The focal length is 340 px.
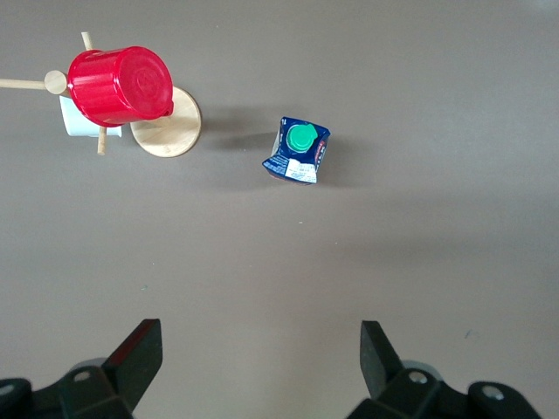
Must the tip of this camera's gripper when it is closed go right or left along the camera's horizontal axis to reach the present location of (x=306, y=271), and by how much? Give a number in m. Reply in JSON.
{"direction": "right", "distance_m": 0.055}

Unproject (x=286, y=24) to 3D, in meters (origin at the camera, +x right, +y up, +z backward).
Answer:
(0.008, 0.320, -0.572)

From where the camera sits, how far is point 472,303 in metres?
0.64

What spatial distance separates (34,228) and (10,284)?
12.6 cm

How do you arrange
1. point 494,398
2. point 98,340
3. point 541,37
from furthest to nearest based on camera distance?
point 98,340
point 541,37
point 494,398

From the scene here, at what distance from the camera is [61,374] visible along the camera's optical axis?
2.229ft

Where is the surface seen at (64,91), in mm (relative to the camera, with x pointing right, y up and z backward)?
(-209, 117, -322)

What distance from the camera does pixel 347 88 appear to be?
1.919 ft

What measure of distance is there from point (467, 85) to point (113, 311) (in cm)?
77.4

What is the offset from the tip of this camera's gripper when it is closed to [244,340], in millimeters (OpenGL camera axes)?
(-62, -185, -495)

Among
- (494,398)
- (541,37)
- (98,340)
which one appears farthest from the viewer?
(98,340)

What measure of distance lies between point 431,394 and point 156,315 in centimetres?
64.6

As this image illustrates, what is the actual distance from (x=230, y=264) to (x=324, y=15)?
1.539 ft

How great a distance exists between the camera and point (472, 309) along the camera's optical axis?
2.100 feet

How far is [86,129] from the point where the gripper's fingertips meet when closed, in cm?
42.3

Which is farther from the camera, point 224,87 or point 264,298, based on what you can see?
point 264,298

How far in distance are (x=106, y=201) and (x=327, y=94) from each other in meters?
0.45

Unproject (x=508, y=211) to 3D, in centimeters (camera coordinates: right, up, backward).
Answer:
(41.2, 0.3, -61.0)

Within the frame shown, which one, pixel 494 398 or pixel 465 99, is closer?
pixel 494 398

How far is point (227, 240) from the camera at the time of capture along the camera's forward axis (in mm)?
630

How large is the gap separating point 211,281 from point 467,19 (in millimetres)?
642

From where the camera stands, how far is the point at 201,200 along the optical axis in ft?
2.03

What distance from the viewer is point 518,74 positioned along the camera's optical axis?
0.57 meters

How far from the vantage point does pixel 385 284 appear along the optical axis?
0.64 metres

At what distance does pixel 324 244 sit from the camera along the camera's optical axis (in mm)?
628

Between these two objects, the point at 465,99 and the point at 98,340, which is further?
the point at 98,340

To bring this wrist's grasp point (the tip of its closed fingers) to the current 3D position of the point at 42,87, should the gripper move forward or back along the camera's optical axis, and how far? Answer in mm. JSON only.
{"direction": "forward", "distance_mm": 158}
